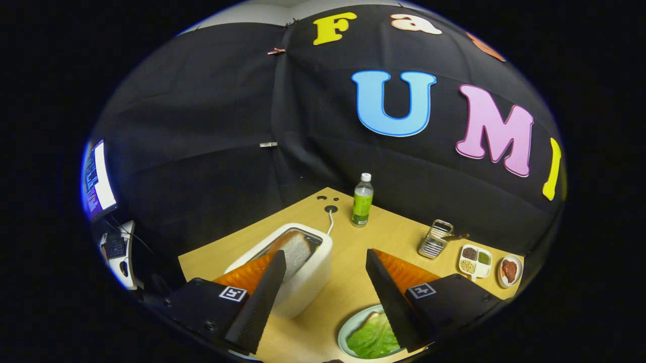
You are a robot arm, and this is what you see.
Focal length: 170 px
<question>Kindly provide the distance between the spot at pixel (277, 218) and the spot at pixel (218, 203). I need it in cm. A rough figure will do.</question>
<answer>36 cm</answer>
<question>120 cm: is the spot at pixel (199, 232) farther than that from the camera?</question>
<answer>no</answer>
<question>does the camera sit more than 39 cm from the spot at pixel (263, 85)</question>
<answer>yes</answer>
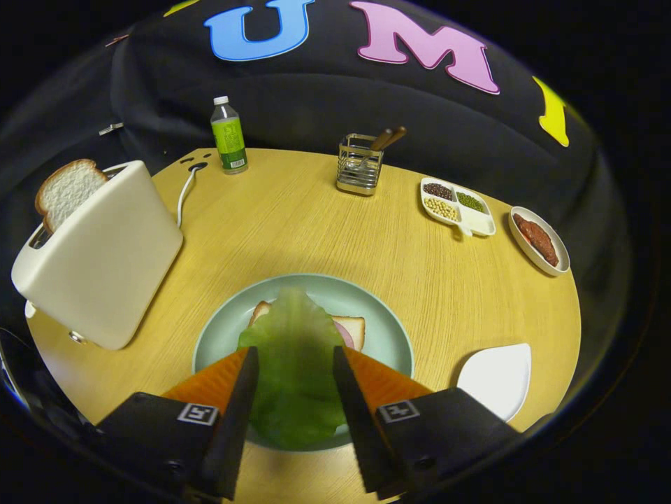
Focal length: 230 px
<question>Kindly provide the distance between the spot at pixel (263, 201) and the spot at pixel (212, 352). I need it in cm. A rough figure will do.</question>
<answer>31 cm</answer>
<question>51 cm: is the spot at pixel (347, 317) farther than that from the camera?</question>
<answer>no</answer>
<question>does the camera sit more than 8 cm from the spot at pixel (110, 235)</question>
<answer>yes</answer>
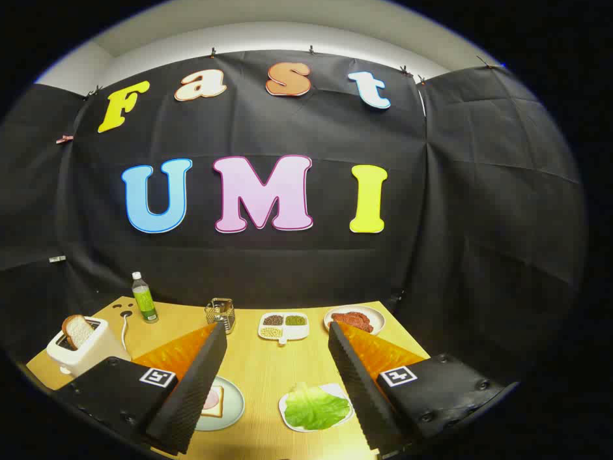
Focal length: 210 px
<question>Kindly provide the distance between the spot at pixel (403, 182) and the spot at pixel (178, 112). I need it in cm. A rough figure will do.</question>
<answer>105 cm</answer>
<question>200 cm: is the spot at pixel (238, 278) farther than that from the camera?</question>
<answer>no</answer>
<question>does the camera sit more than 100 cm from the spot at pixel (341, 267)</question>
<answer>no</answer>
